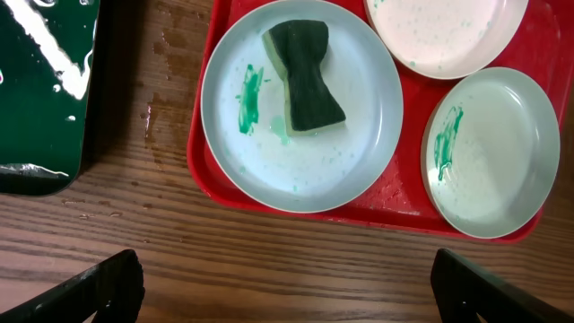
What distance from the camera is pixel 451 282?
8.4 cm

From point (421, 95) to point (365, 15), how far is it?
9.9cm

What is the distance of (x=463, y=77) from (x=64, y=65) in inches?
14.68

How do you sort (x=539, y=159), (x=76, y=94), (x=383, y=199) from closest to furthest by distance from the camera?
(x=76, y=94), (x=383, y=199), (x=539, y=159)

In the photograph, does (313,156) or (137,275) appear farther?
(313,156)

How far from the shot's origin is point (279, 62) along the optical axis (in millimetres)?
240

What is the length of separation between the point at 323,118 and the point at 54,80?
208 mm

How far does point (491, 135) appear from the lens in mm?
328

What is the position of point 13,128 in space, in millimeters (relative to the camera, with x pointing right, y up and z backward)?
(-204, 25, -214)

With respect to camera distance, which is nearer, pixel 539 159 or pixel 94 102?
pixel 94 102

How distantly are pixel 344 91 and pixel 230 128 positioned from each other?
0.114m

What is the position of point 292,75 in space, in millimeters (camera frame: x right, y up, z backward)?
(4, 71, -239)

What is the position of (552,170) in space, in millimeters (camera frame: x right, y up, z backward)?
(309, -10, -336)

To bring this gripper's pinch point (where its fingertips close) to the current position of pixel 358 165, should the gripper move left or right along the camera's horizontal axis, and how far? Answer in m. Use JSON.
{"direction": "right", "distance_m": 0.070}

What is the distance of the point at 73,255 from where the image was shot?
235 mm

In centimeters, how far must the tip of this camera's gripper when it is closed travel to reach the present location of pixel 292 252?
19.6

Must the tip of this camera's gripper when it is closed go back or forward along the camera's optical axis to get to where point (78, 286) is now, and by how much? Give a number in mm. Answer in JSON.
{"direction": "back", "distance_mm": 26}

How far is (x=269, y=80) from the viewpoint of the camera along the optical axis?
0.842ft

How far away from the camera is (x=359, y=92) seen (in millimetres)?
282

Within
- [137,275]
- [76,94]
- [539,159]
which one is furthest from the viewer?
[539,159]

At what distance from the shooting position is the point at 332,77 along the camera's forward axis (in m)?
0.274

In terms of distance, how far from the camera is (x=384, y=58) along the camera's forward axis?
268mm

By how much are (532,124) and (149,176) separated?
1.373 feet

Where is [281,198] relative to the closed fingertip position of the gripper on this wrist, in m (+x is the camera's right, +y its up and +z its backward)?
(-0.005, 0.001, -0.168)

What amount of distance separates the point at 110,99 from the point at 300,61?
156 millimetres

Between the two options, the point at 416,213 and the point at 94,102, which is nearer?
the point at 94,102

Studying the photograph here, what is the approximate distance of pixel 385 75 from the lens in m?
0.274
